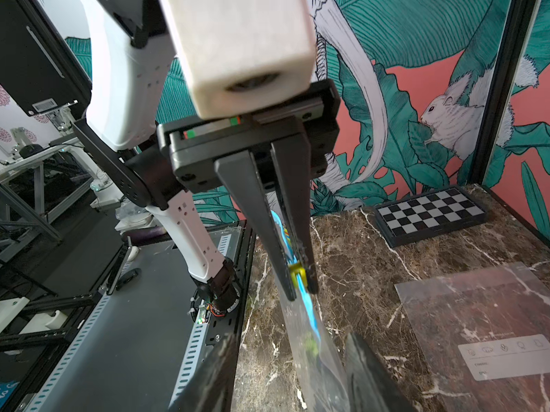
Q1. For point (443,265) and point (177,301), whose distance to the camera is larger?
A1. point (177,301)

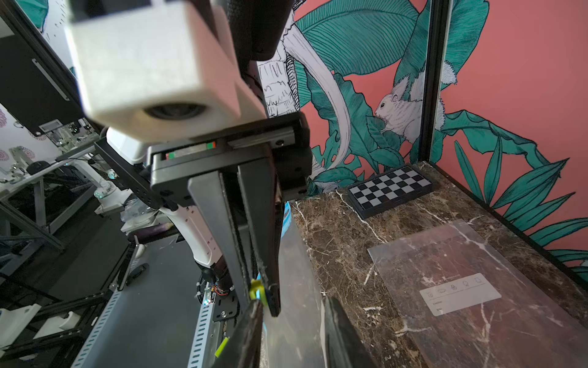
Q2. For point (233,219) and point (478,296), whose distance to the camera is larger?
A2. point (478,296)

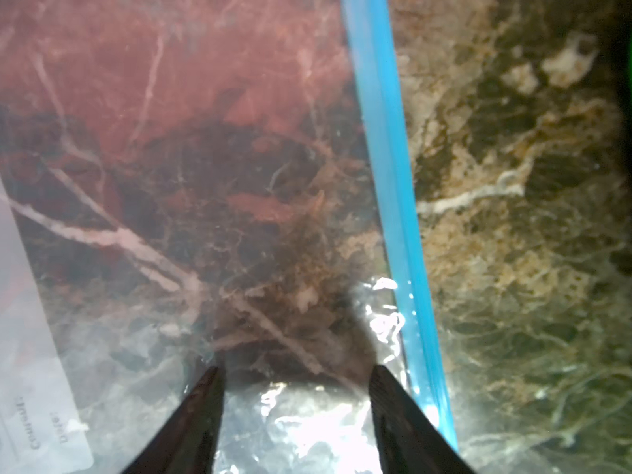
Q3. For point (63,65) and point (566,459), whose distance to the camera is larger?
A3. point (566,459)

